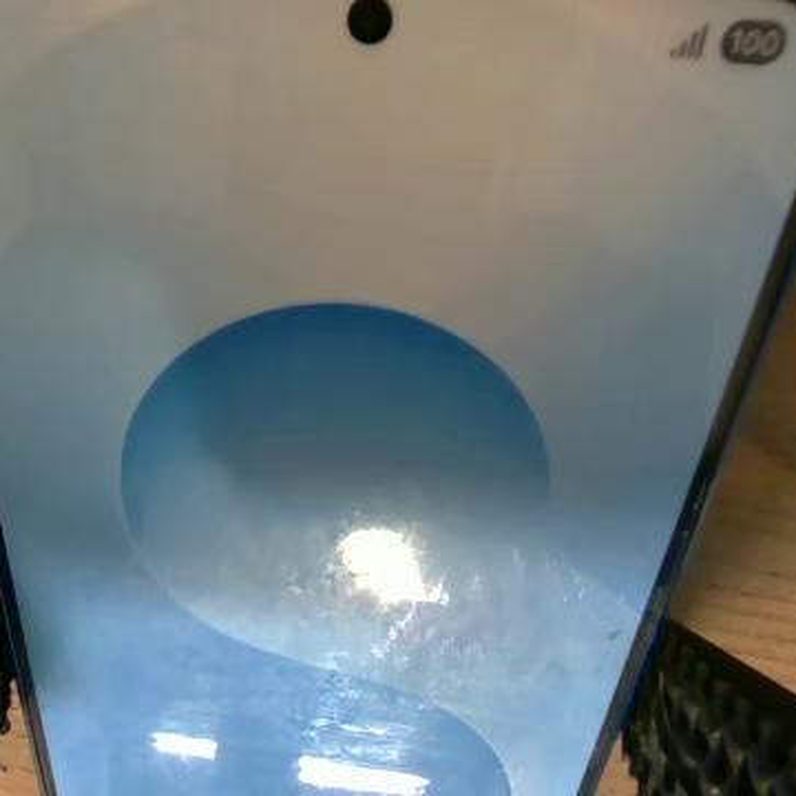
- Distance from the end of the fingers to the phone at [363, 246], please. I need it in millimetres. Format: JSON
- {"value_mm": 58}
